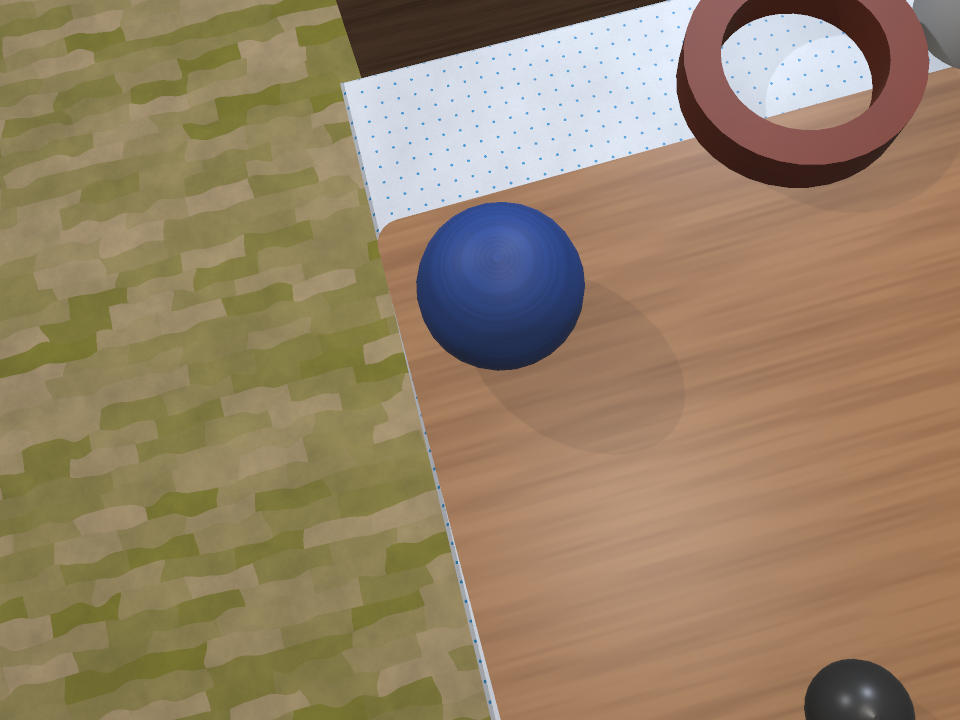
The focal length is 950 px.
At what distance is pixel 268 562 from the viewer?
1.28 metres

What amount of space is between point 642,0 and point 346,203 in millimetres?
570

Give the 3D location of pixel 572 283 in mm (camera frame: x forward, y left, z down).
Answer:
(378, -37, -31)

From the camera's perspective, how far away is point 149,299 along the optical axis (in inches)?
54.55

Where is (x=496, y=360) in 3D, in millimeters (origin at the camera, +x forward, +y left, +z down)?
(383, -7, 0)

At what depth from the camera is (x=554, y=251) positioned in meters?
0.37

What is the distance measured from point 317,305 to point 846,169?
102.2 cm

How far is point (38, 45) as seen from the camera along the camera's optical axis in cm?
150.5

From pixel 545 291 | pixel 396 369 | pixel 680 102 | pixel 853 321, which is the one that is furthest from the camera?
pixel 396 369

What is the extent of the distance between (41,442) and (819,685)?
1.23 meters

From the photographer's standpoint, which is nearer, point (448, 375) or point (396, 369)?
point (448, 375)

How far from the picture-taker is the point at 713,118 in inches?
16.78

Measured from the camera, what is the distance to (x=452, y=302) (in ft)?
1.22

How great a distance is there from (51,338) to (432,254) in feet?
3.83

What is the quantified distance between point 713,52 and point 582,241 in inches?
4.13

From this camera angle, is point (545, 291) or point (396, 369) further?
point (396, 369)

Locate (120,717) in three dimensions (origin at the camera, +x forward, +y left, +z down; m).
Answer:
(1.240, 0.471, 0.469)

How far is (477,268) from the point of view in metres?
0.37

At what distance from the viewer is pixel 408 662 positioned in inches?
48.70

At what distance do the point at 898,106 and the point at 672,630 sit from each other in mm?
252

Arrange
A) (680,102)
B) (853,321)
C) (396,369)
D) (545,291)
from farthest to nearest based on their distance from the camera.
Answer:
(396,369) > (680,102) > (853,321) > (545,291)

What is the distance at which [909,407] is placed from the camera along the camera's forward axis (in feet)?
1.35

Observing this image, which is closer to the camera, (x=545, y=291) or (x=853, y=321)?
(x=545, y=291)
